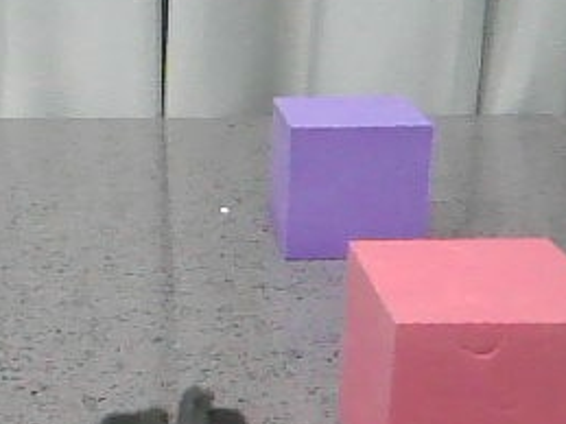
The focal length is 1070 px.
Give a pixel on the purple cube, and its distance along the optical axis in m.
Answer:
(348, 171), 0.463 m

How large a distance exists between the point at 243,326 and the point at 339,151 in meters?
0.097

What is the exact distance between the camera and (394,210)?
0.472 meters

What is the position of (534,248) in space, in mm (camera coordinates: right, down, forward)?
(72, 11, 320)

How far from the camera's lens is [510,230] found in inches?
20.53

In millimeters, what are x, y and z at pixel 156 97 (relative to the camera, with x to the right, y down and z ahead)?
(-85, -77, 717)

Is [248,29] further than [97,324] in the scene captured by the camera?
Yes

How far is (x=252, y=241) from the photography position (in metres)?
0.493

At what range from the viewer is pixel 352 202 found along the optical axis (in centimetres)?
46.8

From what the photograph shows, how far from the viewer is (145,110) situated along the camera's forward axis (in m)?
0.719

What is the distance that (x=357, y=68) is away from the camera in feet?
2.384

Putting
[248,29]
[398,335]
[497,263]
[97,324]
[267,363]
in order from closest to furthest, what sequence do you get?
[398,335] → [497,263] → [267,363] → [97,324] → [248,29]

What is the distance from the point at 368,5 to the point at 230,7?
9.0 centimetres

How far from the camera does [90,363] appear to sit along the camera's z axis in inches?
14.51

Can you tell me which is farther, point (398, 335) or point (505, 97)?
point (505, 97)

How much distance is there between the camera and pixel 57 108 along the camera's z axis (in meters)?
0.714

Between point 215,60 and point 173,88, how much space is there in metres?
0.033

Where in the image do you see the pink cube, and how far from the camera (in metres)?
(484, 387), 0.274 metres

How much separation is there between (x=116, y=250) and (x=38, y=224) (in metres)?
0.053
